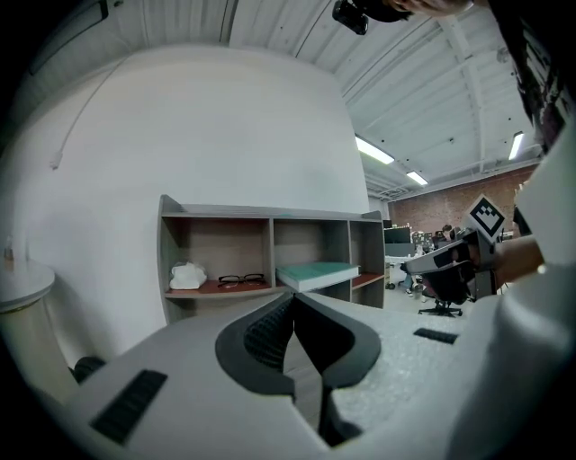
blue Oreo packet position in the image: no blue Oreo packet in this image
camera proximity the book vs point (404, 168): the book
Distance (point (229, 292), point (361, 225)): 27.6in
